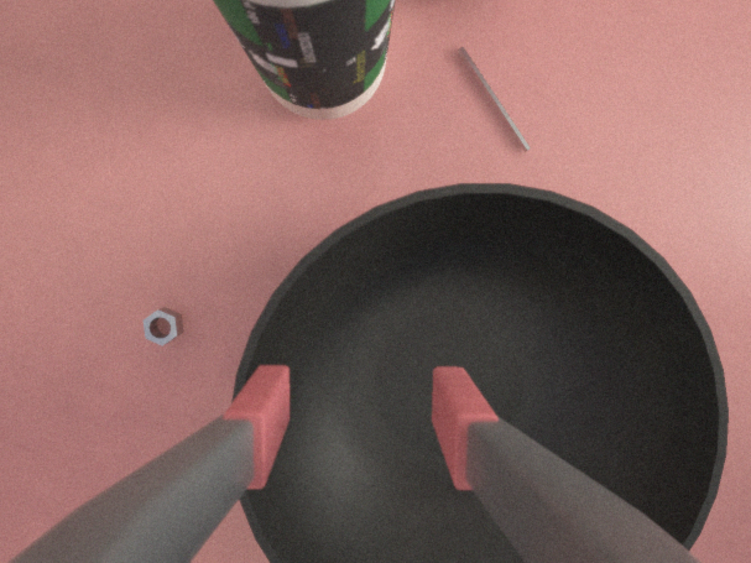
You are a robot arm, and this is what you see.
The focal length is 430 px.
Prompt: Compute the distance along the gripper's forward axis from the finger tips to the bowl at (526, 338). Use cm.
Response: 5.2 centimeters or so.

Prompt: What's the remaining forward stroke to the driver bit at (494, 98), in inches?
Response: Roughly 2.3 inches.

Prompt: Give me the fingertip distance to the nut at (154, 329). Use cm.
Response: Around 10.0 centimeters to the nut at (154, 329).

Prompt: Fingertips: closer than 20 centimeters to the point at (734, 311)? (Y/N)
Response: Y

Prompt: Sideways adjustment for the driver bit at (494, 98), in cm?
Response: Best guess: 5.3 centimeters to the right.

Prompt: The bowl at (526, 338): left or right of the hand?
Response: Right.

